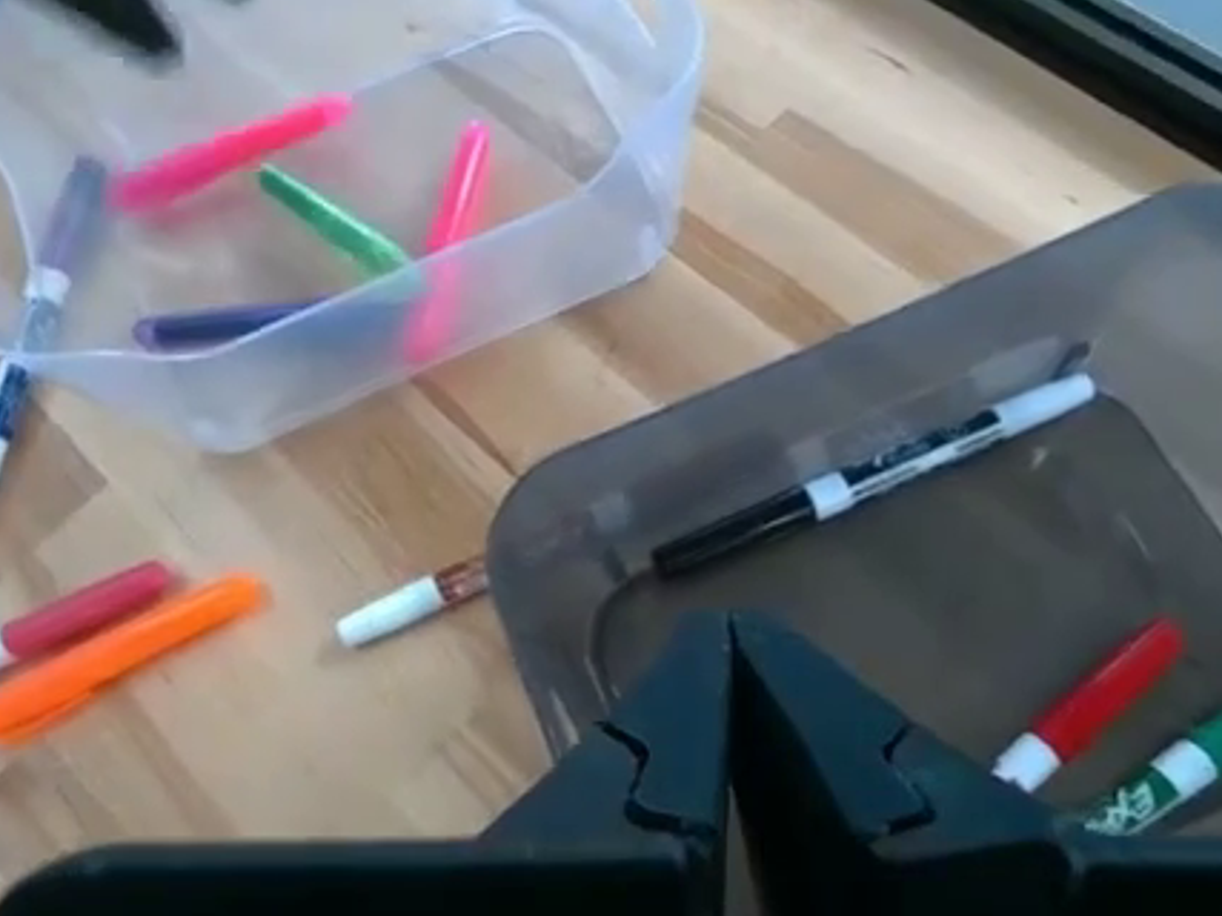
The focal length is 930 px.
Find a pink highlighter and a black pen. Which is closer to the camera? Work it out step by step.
Pink highlighter: at (241, 147), depth ≈ 33.2 cm
Black pen: at (808, 505), depth ≈ 25.8 cm
Depths: 25.8 < 33.2
Closer: black pen
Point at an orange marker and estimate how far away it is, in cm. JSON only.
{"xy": [44, 694], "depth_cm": 25.9}
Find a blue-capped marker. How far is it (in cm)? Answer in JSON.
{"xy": [75, 213], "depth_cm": 32.2}
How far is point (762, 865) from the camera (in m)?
0.084
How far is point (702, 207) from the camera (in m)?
0.312
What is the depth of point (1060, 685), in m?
0.246
